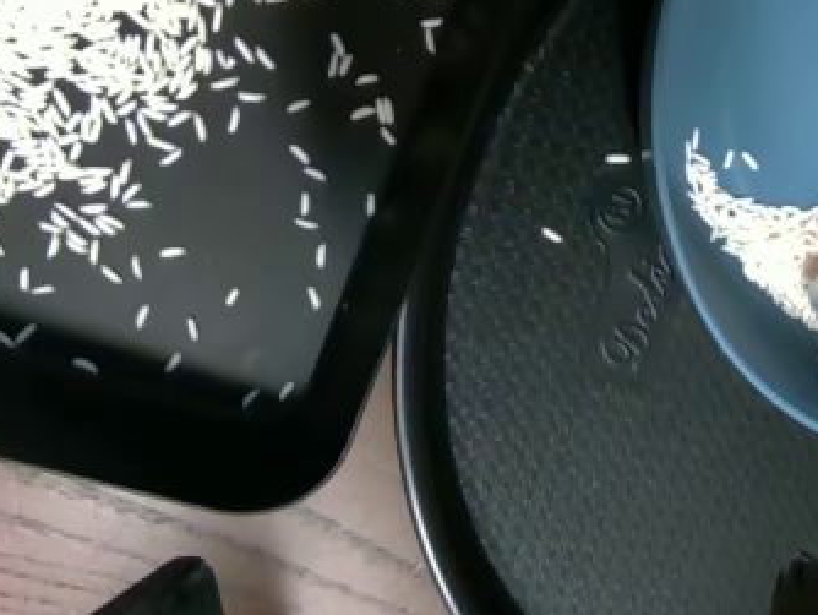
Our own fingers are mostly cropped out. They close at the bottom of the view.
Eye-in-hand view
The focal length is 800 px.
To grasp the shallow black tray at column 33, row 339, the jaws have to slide left.
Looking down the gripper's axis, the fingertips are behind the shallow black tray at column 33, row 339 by 11.3 cm.
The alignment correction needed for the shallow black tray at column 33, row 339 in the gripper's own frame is 12.2 cm to the left and 2.5 cm down.
